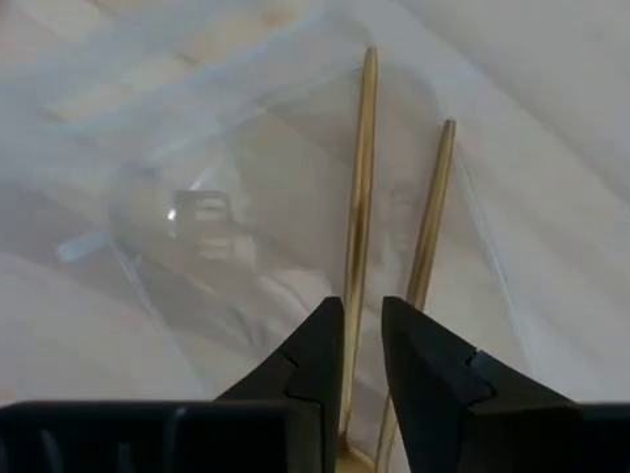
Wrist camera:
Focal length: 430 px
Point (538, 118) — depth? 5.7 inches
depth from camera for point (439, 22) 5.4 inches
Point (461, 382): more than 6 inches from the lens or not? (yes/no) No
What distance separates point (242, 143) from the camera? 5.7 inches
